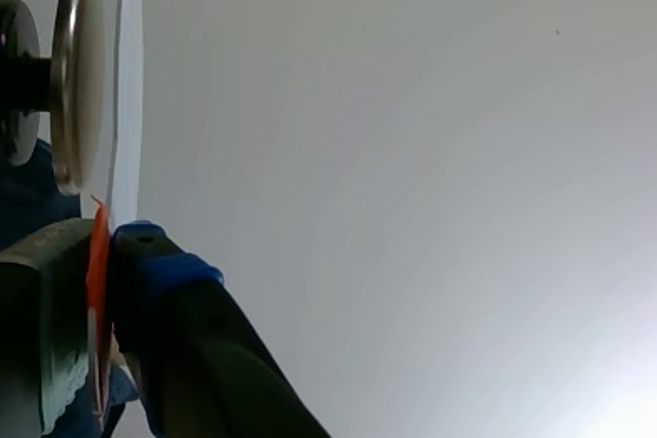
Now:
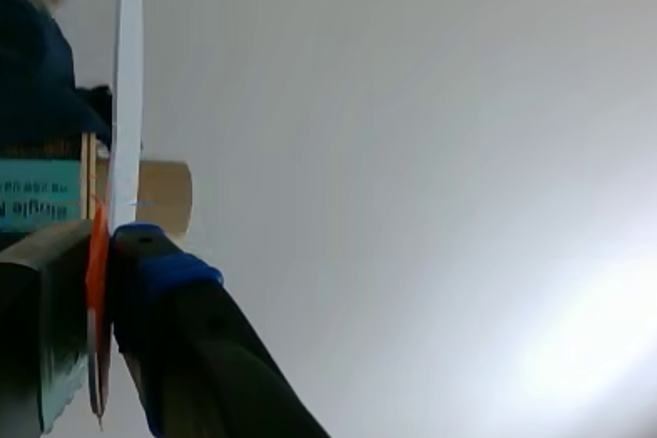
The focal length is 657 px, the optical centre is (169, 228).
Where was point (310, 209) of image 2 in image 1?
[310, 338]
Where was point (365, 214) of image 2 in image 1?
[365, 343]
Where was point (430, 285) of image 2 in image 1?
[435, 415]
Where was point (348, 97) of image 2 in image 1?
[344, 229]
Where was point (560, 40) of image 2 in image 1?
[543, 176]
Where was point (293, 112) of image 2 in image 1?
[291, 243]
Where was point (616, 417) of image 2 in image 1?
out of view
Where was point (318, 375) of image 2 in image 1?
out of view
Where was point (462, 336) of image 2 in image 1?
out of view
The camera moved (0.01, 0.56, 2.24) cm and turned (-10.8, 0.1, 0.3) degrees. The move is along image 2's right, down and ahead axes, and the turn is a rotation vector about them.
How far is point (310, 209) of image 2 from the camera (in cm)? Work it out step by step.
In image 1: (310, 338)
Lens distortion: small
With the camera's turn undone = (310, 338) rotated by (10.8, -0.1, -0.3) degrees = (307, 212)
Parallax in x = 307 - 310 = -3 px, too small to triangulate
Depth ~ 116.1 cm
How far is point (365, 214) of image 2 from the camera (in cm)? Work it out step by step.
In image 1: (365, 343)
Lens distortion: small
With the camera's turn undone = (365, 343) rotated by (10.8, -0.1, -0.3) degrees = (361, 217)
Parallax in x = 361 - 365 = -4 px, too small to triangulate
Depth ~ 116.5 cm
